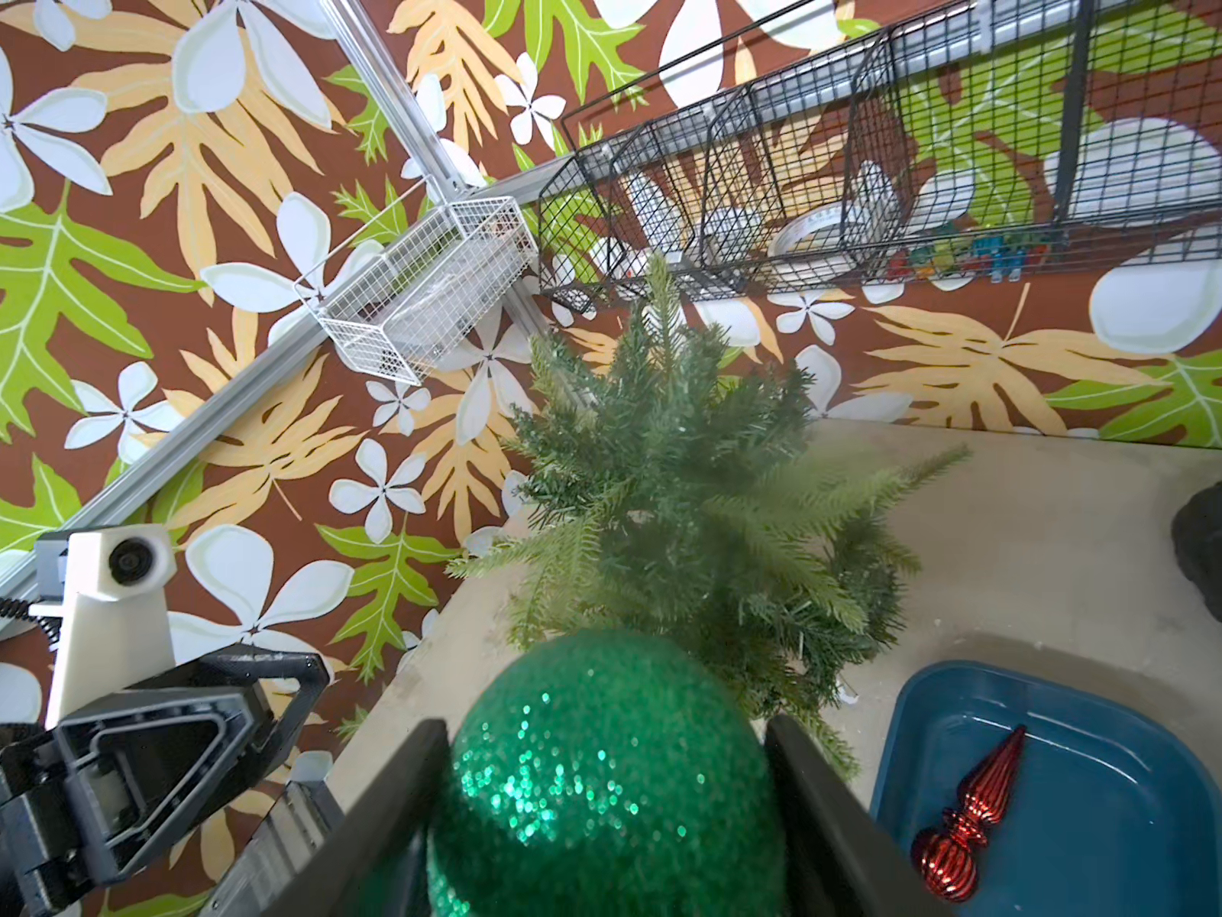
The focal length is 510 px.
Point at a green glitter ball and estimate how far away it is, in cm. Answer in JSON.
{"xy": [604, 807], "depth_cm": 6.8}
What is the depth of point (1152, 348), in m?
0.450
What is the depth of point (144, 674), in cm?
25.6
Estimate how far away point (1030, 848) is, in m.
0.355
